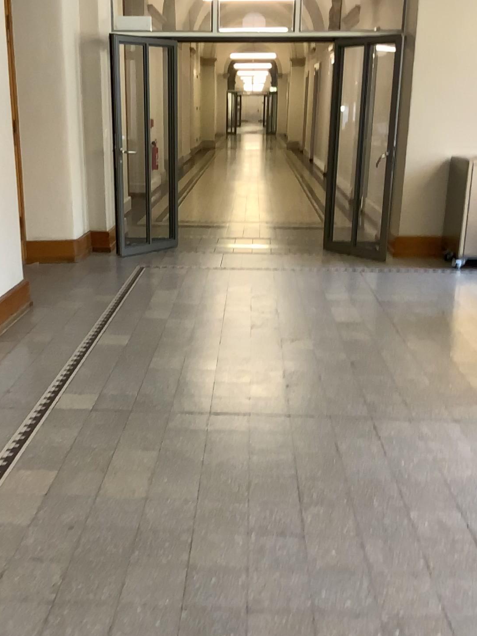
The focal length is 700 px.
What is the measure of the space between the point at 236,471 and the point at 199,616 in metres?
0.87

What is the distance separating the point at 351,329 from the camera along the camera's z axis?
4.80m

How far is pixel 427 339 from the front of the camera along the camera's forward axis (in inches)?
182

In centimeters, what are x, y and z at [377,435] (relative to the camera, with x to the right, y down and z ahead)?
(65, 54, 332)

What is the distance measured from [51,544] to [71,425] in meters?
0.94

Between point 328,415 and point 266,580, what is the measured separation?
1.31 metres

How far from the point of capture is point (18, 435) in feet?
10.6

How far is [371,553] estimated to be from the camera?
2.47 m

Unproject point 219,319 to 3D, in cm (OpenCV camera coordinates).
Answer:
(-13, 1, 497)

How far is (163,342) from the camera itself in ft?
14.8

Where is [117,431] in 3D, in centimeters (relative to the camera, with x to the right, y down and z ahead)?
(-57, 53, 331)

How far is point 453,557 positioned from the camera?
96.4 inches

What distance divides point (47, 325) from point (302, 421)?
213cm

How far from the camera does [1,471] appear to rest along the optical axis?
2920 mm

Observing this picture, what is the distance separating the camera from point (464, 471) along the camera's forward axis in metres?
3.01

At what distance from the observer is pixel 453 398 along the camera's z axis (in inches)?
148
